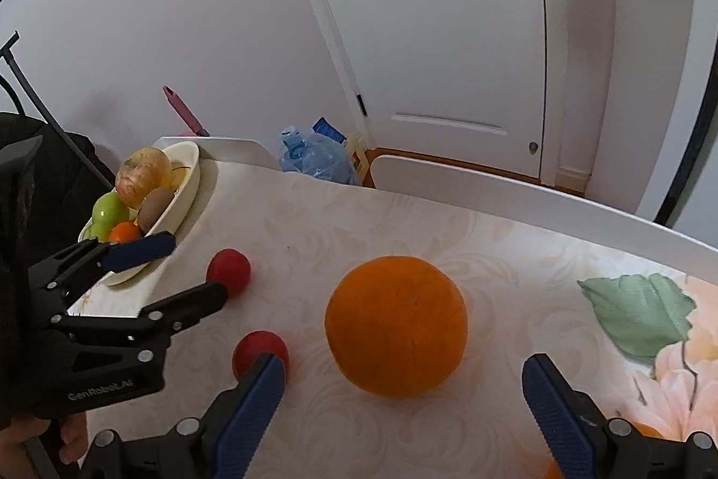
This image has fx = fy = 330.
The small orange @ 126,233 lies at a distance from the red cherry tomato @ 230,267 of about 13.8 centimeters.
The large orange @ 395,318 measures 5.8 centimeters across.
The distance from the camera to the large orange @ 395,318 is 12.1 centimeters.
